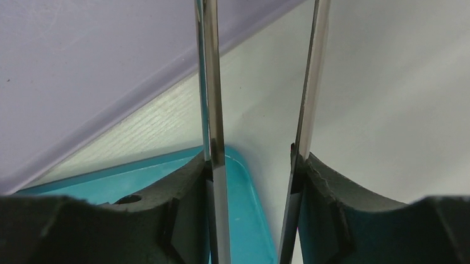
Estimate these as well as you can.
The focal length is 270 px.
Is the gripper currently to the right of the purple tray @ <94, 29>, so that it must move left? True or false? true
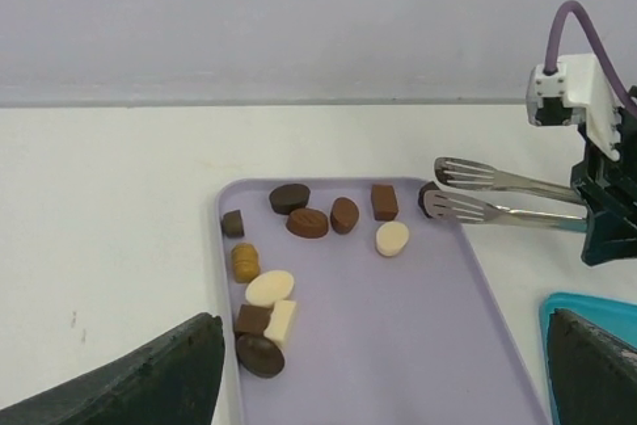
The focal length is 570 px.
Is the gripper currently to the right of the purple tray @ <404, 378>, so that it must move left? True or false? false
